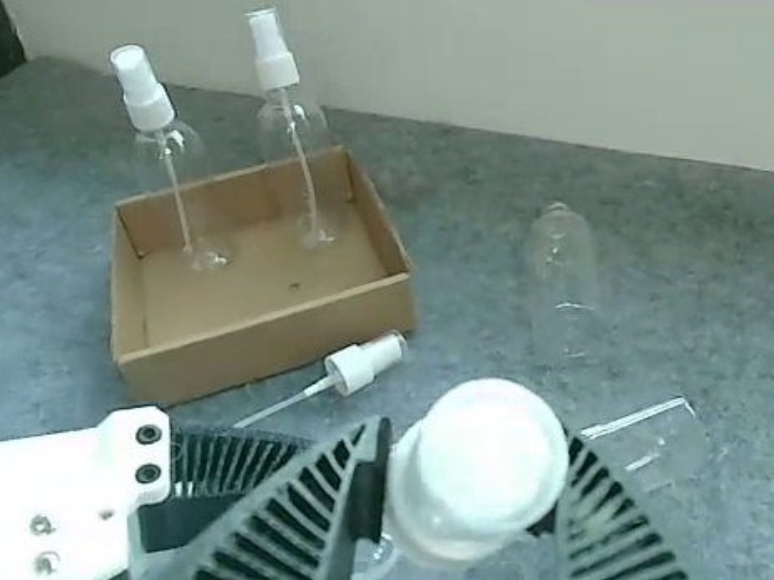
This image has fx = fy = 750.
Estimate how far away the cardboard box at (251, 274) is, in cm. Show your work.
True size ≈ 15.8 cm
Endpoints: (112, 311), (399, 237)
Apparent size = √((399 - 112)² + (311 - 237)²) = 296 px
Distance = focal length · true size / apparent size = 750 · 15.8 / 296 = 40.0 cm
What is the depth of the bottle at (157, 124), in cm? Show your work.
True size ≈ 14.3 cm
Endpoints: (128, 46), (212, 269)
Apparent size = √((212 - 128)² + (269 - 46)²) = 238 px
Distance = focal length · true size / apparent size = 750 · 14.3 / 238 = 45.1 cm
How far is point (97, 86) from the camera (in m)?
0.68
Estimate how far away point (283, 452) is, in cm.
18.7
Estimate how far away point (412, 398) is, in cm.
38.9
